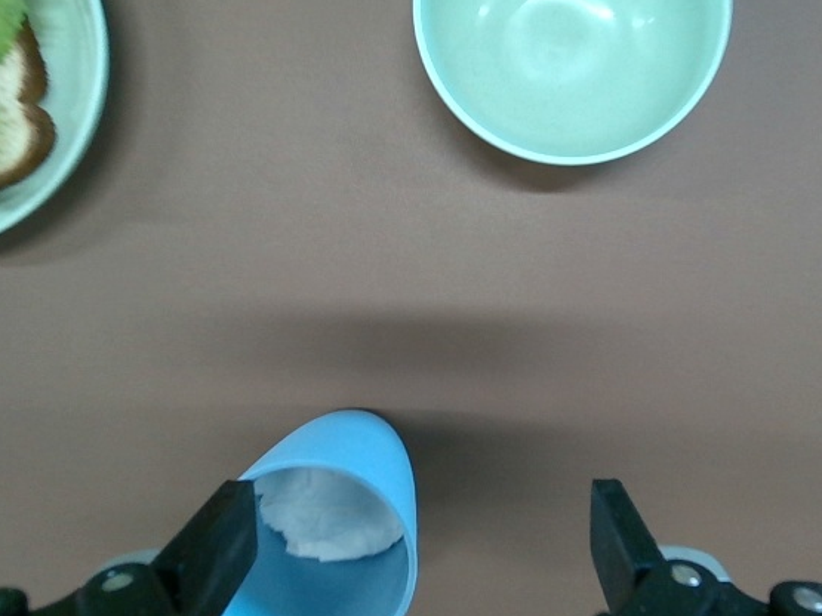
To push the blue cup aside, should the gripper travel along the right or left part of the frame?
Left.
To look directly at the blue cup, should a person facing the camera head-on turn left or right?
Right.
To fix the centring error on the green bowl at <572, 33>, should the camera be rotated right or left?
Right.
